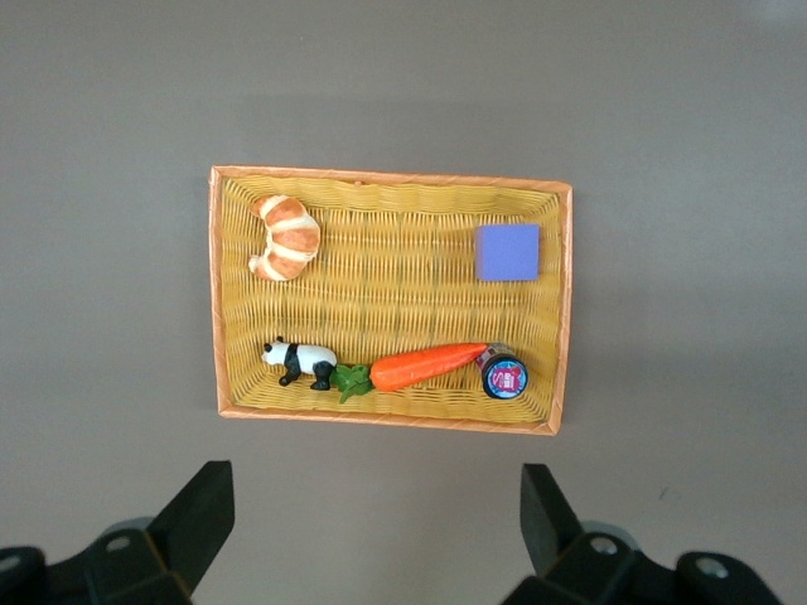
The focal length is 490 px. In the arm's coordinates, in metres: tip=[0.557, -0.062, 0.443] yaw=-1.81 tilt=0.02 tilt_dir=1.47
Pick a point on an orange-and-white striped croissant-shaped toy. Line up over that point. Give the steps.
Orange-and-white striped croissant-shaped toy: at (293, 232)
Where the gripper would land: (407, 325)
Gap right in the image ≈ -0.124 m
Gap up in the image ≈ 0.114 m
Image right, in the arm's axes = (cos(yaw), sin(yaw)) = (cos(-1.81), sin(-1.81)) = (-0.237, -0.972)
Image up, in the arm's axes = (-sin(yaw), cos(yaw)) = (0.972, -0.237)
Move = gap right * image right + gap up * image up = -0.124 * (-0.237, -0.972) + 0.114 * (0.972, -0.237) = (0.140, 0.094) m
Goal = tip + move = (0.557, -0.062) + (0.140, 0.094) = (0.697, 0.032) m
Length of the move = sqrt(0.140^2 + 0.094^2) = 0.169 m
Lined up to begin with (within 0.02 m)? 0.169 >= 0.02, so no
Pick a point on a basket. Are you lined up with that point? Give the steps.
Basket: at (391, 286)
Where the gripper would land: (407, 325)
Gap right in the image ≈ -0.018 m
Gap up in the image ≈ 0.049 m
Image right, in the arm's axes = (cos(yaw), sin(yaw)) = (cos(-1.81), sin(-1.81)) = (-0.237, -0.972)
Image up, in the arm's axes = (-sin(yaw), cos(yaw)) = (0.972, -0.237)
Move = gap right * image right + gap up * image up = -0.018 * (-0.237, -0.972) + 0.049 * (0.972, -0.237) = (0.052, 0.006) m
Goal = tip + move = (0.557, -0.062) + (0.052, 0.006) = (0.609, -0.056) m
Length of the move = sqrt(0.052^2 + 0.006^2) = 0.052 m
Lined up (within 0.02 m)? 0.052 >= 0.02, so no
